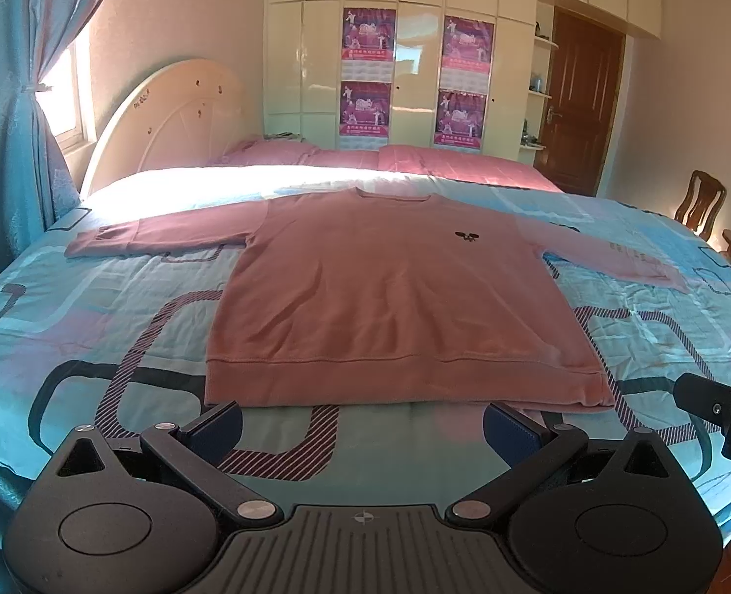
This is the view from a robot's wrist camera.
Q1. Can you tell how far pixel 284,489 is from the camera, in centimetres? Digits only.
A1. 28.5

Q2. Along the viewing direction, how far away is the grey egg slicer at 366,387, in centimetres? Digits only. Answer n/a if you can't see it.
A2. n/a

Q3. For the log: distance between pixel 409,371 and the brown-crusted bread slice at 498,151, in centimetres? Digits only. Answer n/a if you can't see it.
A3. n/a

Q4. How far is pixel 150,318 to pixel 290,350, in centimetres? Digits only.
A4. 22.0

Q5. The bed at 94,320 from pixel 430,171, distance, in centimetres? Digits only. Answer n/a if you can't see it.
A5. 166.1

